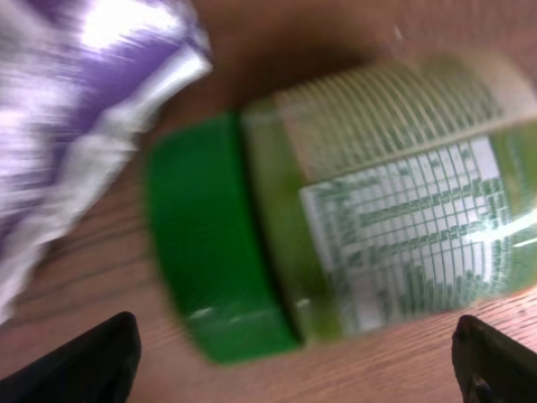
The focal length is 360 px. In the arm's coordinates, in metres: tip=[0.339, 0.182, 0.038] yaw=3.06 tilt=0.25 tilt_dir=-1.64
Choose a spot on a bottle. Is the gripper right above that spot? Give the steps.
Bottle: pixel (360, 200)
Going straight down, the gripper lands at: (293, 333)
Offset right in the image ≈ 0.013 m
Offset up in the image ≈ 0.038 m
Image right, in the arm's axes = (cos(yaw), sin(yaw)) = (cos(3.06), sin(3.06)) = (-0.997, 0.082)
Image up, in the arm's axes = (-sin(yaw), cos(yaw)) = (-0.082, -0.997)
Move = offset right × image right + offset up × image up = 0.013 × (-0.997, 0.082) + 0.038 × (-0.082, -0.997) = (-0.016, -0.037) m
New position = tip + move = (0.339, 0.182) + (-0.016, -0.037) = (0.323, 0.145) m
Length of the move = √((-0.016)² + (-0.037)²) = 0.040 m
Lined up (within 0.02 m)? 0.040 ≥ 0.02, so no
